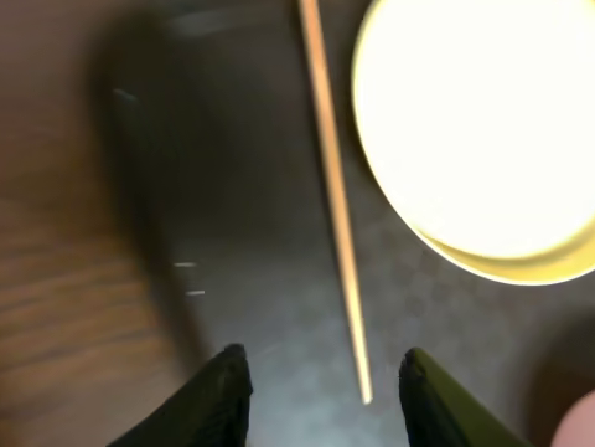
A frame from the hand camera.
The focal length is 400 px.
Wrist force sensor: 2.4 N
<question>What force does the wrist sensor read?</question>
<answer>2.4 N</answer>
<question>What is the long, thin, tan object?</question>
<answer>A wooden stick, like a chopstick</answer>
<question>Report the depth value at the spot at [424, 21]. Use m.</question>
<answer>Roughly 0.215 m</answer>
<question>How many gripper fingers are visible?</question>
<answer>Two gripper fingers are visible.</answer>
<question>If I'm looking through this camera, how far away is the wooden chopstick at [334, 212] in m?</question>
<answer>Roughly 0.203 m</answer>
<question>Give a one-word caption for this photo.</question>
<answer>Tabletop</answer>
